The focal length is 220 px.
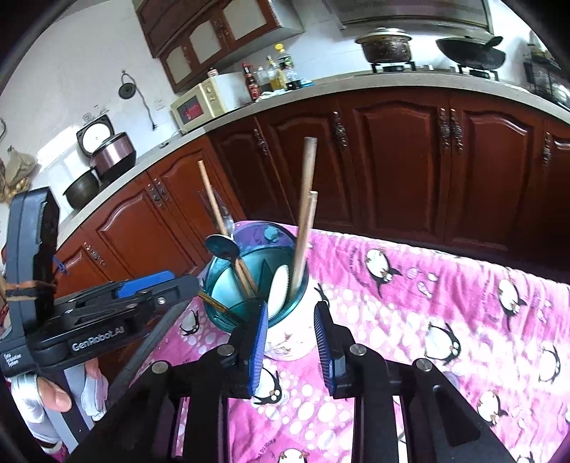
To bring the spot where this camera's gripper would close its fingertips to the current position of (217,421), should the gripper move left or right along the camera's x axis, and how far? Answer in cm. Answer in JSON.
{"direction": "left", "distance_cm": 2.2}

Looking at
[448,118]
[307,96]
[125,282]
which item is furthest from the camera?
[307,96]

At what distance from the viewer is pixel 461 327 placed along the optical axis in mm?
195

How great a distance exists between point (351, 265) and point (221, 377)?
26.1 cm

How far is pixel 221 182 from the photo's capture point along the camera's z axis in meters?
1.256

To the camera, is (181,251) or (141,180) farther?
(181,251)

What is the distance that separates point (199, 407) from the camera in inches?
2.05

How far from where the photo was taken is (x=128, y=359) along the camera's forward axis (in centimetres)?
91.7

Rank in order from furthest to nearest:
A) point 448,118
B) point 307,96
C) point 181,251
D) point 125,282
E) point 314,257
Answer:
point 181,251 → point 307,96 → point 448,118 → point 314,257 → point 125,282

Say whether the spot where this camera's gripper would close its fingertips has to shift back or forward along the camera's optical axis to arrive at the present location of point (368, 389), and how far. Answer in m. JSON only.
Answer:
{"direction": "back", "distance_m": 0.070}

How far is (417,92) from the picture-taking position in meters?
0.474

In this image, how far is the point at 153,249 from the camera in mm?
983

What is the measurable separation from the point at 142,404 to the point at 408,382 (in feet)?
0.317

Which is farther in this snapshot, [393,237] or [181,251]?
[181,251]

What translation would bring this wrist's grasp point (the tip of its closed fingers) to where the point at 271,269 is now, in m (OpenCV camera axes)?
(-0.020, -0.016, 0.142)

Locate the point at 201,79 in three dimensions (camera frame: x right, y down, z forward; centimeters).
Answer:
(-64.6, -130.9, 118.1)

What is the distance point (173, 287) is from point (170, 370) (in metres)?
0.088

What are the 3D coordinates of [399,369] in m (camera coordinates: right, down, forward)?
(0.044, 0.046, 0.070)

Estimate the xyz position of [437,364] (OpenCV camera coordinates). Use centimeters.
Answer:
(17.7, 13.1, 18.9)

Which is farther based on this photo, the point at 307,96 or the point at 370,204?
the point at 370,204

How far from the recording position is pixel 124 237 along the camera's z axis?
840 millimetres

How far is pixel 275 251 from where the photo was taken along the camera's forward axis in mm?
262

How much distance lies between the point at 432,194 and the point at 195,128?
1512mm

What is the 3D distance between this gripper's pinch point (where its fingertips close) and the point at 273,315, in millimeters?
61

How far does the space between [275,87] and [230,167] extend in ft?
1.784

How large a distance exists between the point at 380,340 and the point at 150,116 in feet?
6.134

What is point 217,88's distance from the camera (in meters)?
1.031
